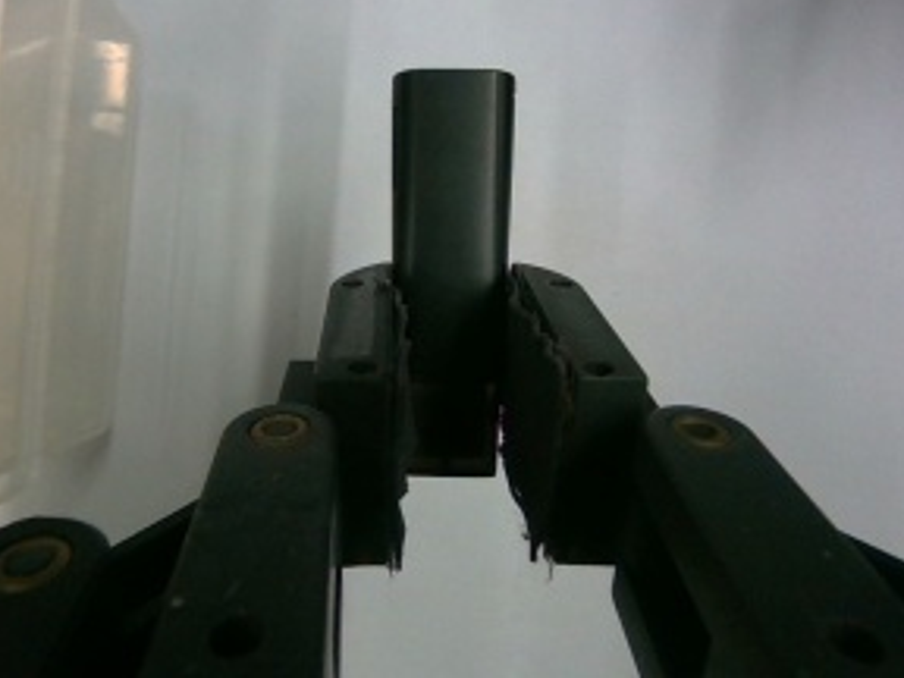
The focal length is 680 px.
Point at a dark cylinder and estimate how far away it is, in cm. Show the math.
Pixel: (453, 105)
Opposite edges: (453, 70), (453, 472)
Size in pixels = 472 - 70 = 402 px
True size ≈ 5.3 cm
Distance from the camera = focal length * true size / size in pixels = 680 * 5.3 / 402 = 9.0 cm
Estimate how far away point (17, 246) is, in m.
0.21
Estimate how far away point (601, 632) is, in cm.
20.2
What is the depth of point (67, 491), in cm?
20.8
